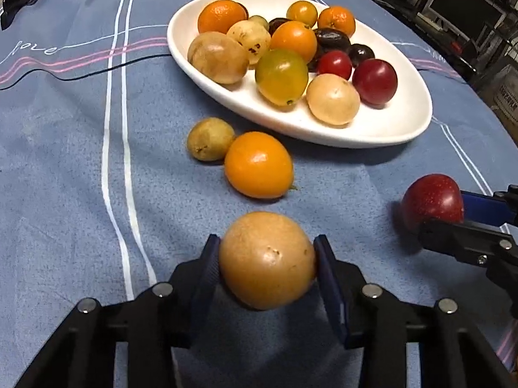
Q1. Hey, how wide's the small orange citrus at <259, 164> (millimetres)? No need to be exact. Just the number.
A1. 38

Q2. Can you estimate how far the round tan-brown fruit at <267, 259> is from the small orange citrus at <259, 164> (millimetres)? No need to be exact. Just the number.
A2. 49

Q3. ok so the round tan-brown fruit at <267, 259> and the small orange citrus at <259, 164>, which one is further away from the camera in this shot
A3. small orange citrus

